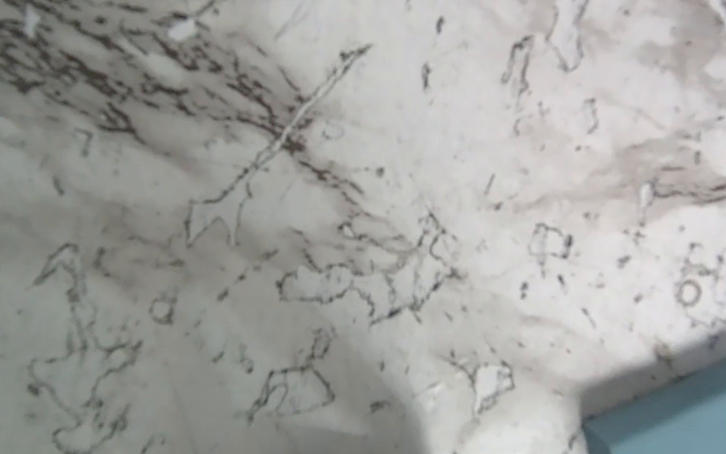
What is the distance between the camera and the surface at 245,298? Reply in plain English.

Seen from the camera, the surface at 245,298 lies at a depth of 89 mm.

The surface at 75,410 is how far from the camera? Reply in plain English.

Along the camera's viewing axis, the surface at 75,410 is 86 mm out.

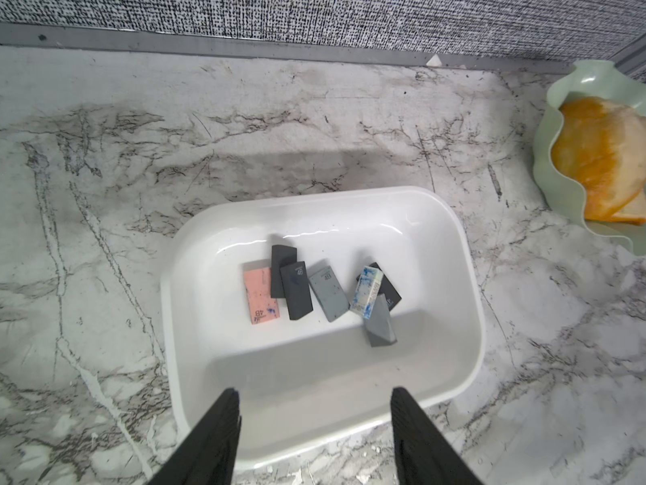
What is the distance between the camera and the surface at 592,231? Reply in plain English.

Seen from the camera, the surface at 592,231 lies at a depth of 300 mm.

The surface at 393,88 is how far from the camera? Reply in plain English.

Along the camera's viewing axis, the surface at 393,88 is 318 mm out.

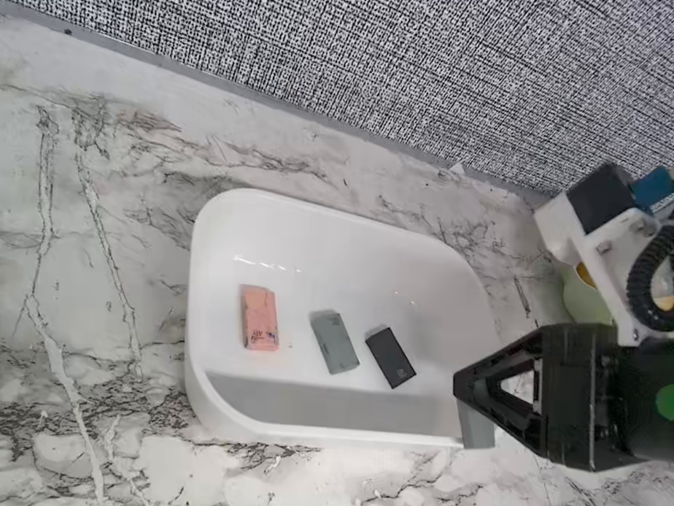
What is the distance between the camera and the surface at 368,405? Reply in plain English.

Seen from the camera, the surface at 368,405 lies at a depth of 369 mm.

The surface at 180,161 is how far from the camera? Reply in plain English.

Along the camera's viewing axis, the surface at 180,161 is 403 mm out.

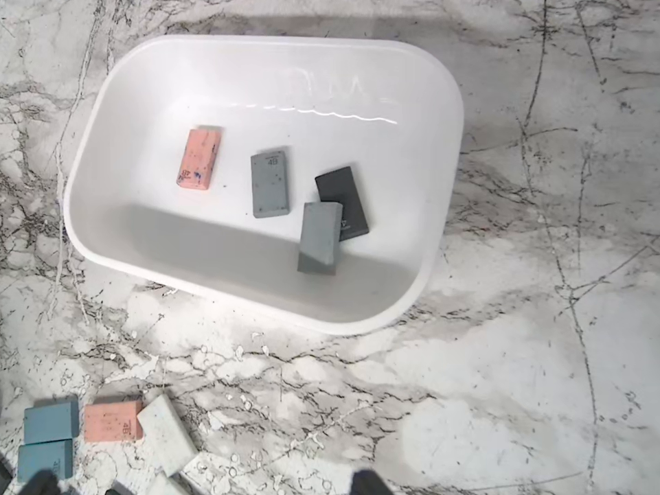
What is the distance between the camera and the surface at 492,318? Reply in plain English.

Seen from the camera, the surface at 492,318 lies at a depth of 308 mm.

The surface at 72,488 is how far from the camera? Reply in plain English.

Along the camera's viewing axis, the surface at 72,488 is 308 mm out.

